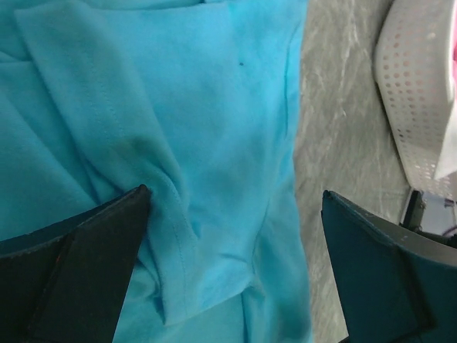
Query: aim check on the cloth at pixel <174, 100>, tolerance 1.1 in
(Y/N)
Result: N
